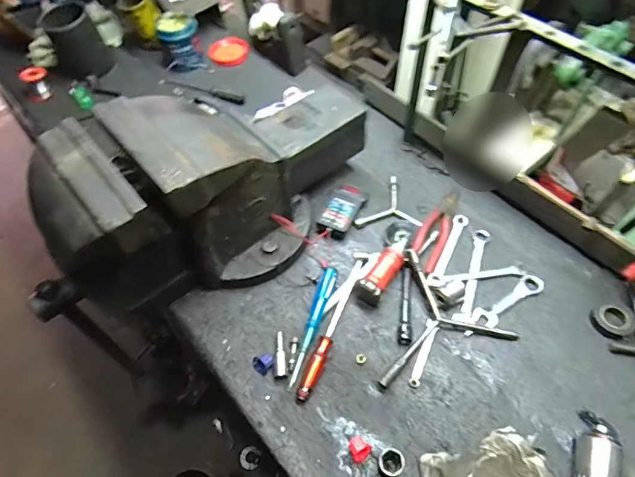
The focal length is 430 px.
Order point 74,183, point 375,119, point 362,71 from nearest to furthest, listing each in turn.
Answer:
point 74,183, point 375,119, point 362,71

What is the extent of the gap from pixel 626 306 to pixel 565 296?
0.286 ft

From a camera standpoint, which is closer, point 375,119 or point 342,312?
point 342,312

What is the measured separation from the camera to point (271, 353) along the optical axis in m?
0.663

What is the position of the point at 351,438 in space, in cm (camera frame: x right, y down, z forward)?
(4.6, 27.3, 59.3)

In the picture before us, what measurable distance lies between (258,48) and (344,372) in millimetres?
768

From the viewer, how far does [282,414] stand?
2.021ft

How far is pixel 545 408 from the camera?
1.979ft

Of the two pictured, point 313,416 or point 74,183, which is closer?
point 74,183

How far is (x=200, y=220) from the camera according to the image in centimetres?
57.6

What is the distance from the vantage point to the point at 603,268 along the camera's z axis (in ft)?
2.342

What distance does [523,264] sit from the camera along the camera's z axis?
730mm

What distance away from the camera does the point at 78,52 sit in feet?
3.307

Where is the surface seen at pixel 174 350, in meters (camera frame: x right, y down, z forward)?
(-0.474, 0.370, 1.441)

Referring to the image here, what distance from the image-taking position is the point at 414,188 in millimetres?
831

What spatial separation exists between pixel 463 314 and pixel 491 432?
0.172 meters

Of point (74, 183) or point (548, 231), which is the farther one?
point (548, 231)

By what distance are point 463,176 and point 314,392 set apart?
907 mm

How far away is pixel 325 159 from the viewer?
2.429ft

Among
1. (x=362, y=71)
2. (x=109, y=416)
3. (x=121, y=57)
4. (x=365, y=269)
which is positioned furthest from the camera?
(x=109, y=416)

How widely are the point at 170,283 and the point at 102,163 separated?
0.232 m

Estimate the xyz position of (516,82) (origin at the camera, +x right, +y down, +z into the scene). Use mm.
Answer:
(413, -322, 900)

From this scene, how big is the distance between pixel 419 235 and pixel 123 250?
468 mm
